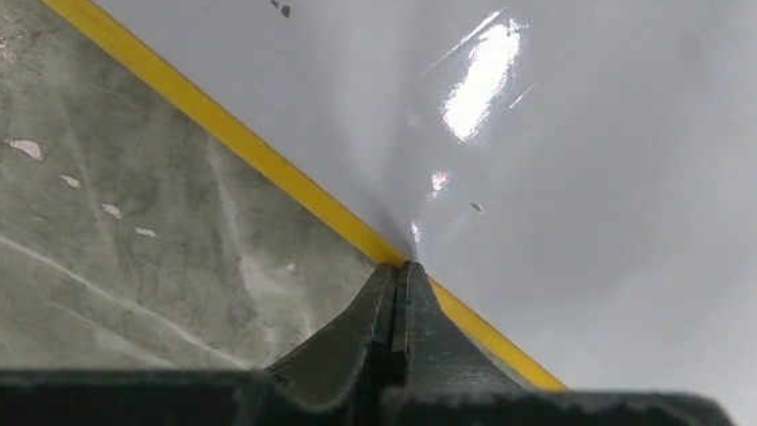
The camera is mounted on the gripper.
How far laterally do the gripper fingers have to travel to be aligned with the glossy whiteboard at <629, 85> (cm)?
Close to 5 centimeters to the right.
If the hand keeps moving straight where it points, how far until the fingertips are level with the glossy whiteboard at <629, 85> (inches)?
Roughly 1 inch.
